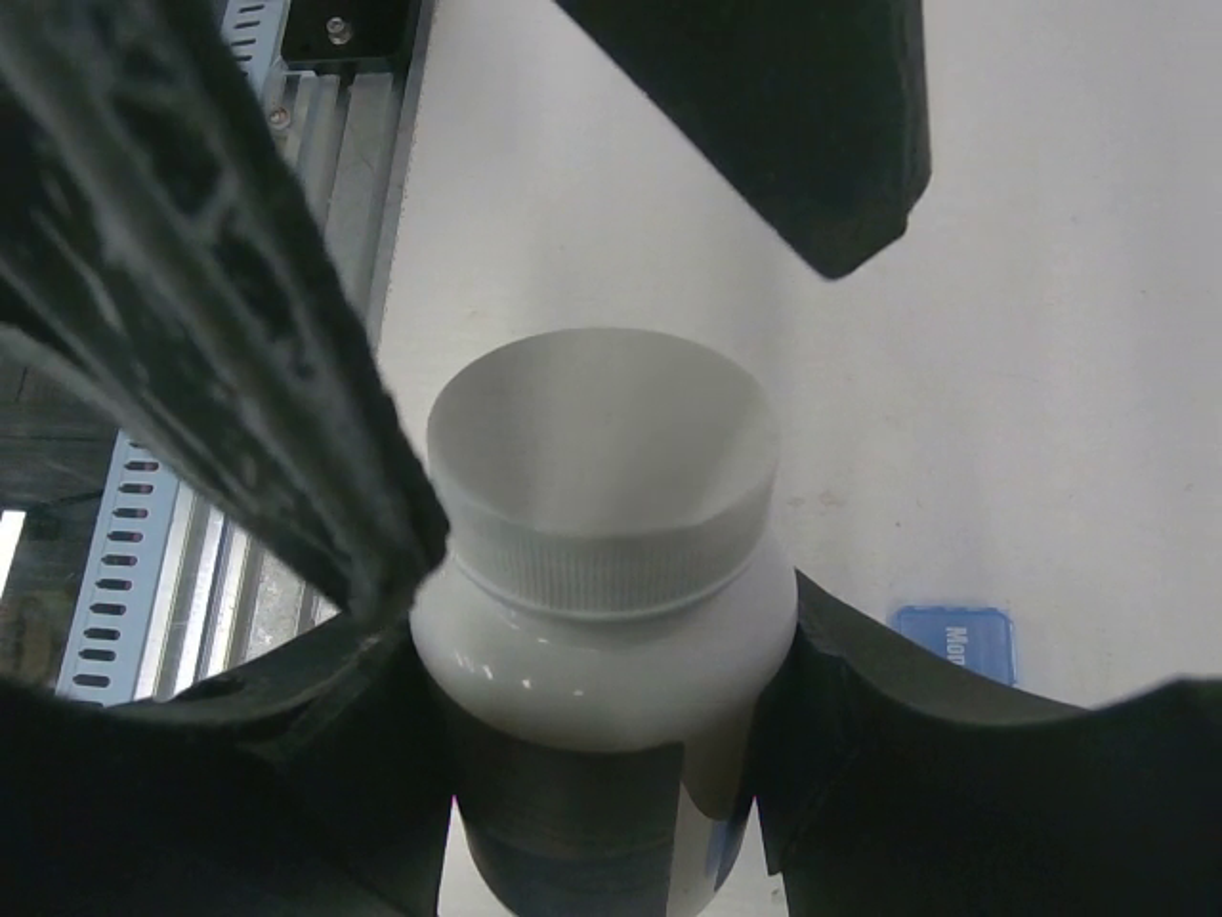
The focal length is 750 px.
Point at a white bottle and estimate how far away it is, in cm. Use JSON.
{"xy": [604, 625], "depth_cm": 8.4}
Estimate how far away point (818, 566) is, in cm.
29.3
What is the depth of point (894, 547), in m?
0.291
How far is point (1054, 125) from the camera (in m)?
0.327
